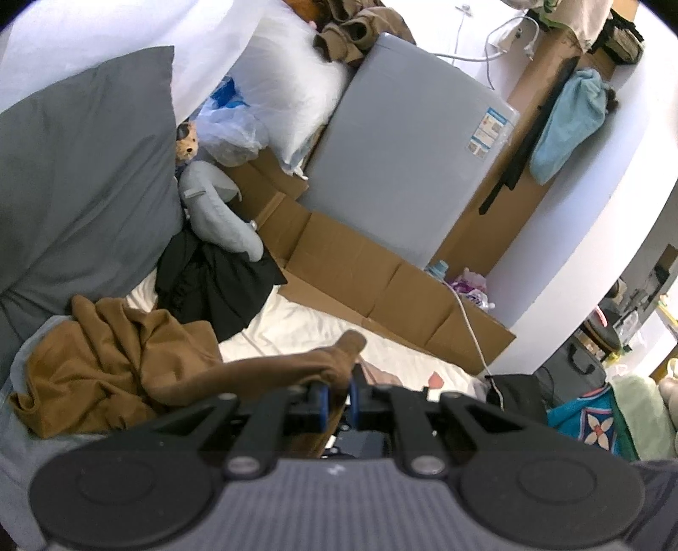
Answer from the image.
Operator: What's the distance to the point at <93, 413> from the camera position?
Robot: Maybe 0.29 metres.
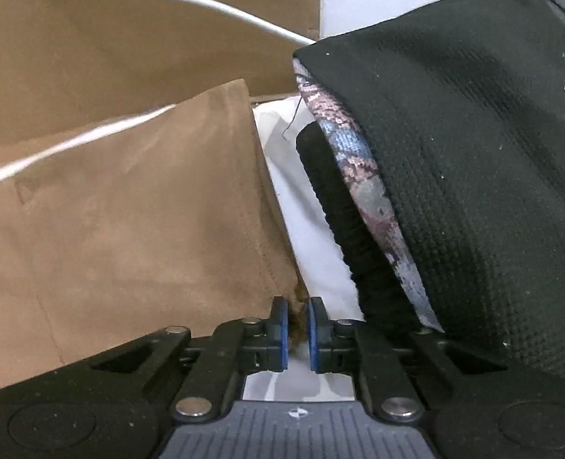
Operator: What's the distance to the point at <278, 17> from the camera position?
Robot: Maybe 0.23 metres.
